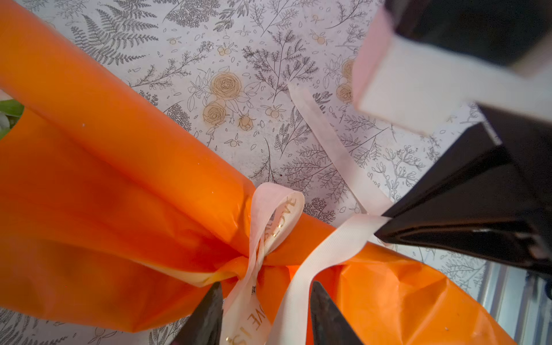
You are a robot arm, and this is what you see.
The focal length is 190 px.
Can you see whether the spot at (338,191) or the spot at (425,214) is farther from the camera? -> The more distant is the spot at (338,191).
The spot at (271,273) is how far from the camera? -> Looks like 14.2 cm.
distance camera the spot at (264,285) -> Maybe 13.8 cm.
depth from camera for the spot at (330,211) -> 21.8 cm from the camera.
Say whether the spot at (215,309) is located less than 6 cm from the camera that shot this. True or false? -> False
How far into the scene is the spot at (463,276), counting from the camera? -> 21.4 cm from the camera.
